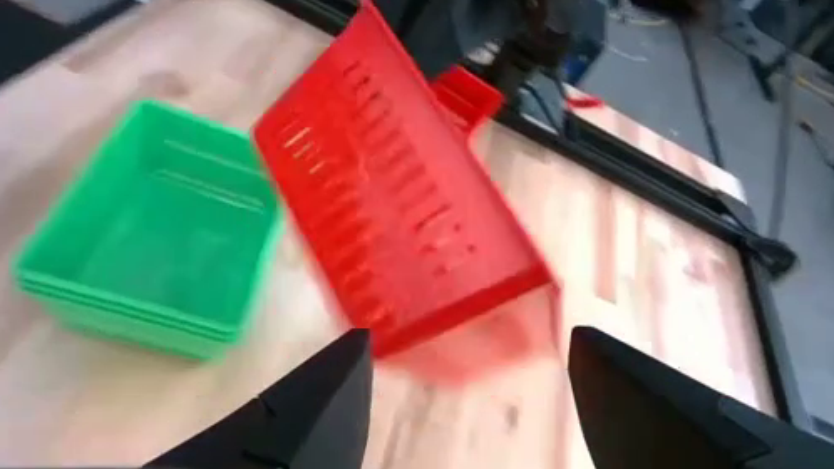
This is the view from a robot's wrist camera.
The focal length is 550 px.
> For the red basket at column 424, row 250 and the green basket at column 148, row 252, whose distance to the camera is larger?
green basket
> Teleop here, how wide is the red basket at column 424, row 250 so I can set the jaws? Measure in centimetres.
5.7
